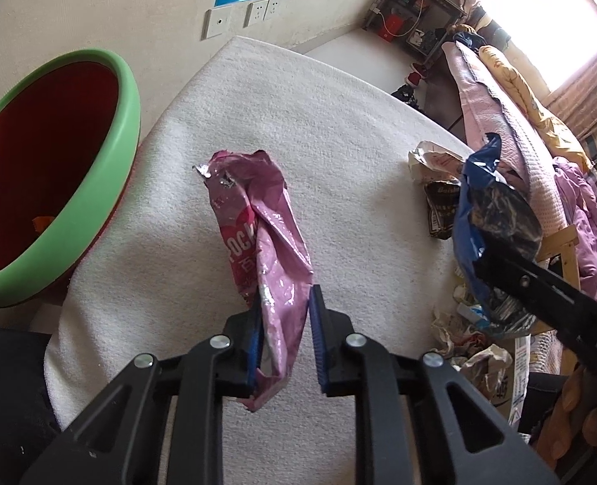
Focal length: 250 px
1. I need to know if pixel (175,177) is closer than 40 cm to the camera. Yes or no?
Yes.
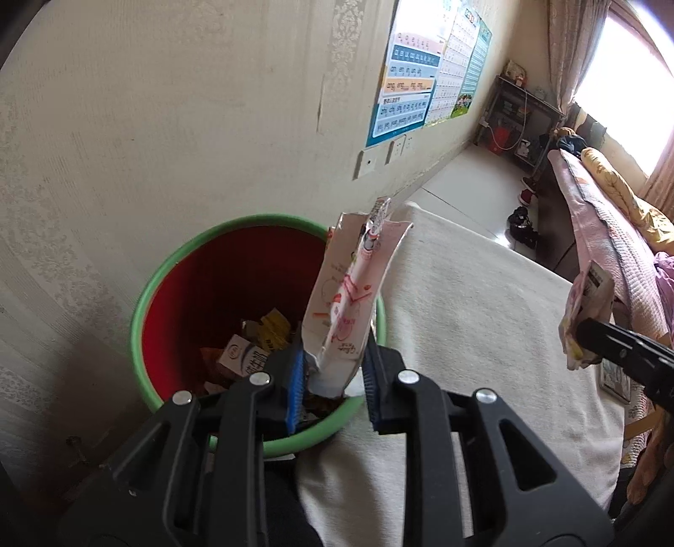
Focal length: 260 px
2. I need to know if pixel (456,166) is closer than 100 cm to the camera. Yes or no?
No.
